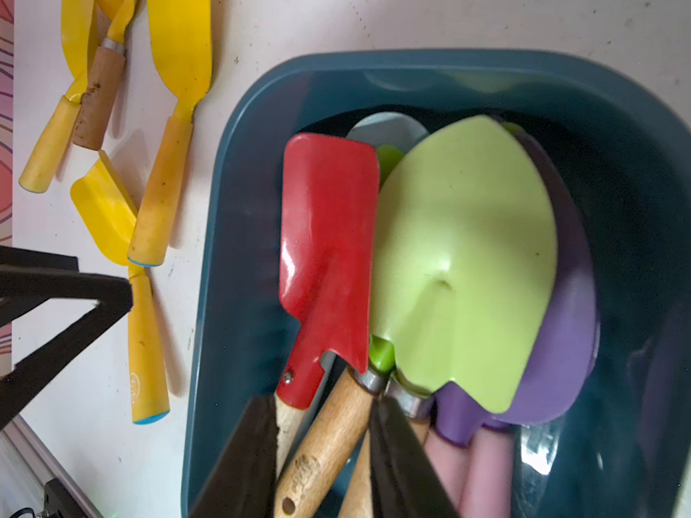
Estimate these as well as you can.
Operator: On the wrist camera, does the arm need to shift up or down to be pointed dead at the red shovel @ (331, 179)?
1: down
2: up
Robot: 2
Operator: how far do the fingers have to go forward to get to the red shovel @ (331, 179)
1: 4.2 cm
2: 8.4 cm
Robot: 2
Operator: Determine whether the lime-green blade @ (467, 237) is within 5 cm of the end-effector fingertips.
1: Yes
2: No
Robot: 2
Operator: What lateral offset separates the red shovel @ (331, 179) from the gripper's fingertips?
Robot: Left 0.1 cm
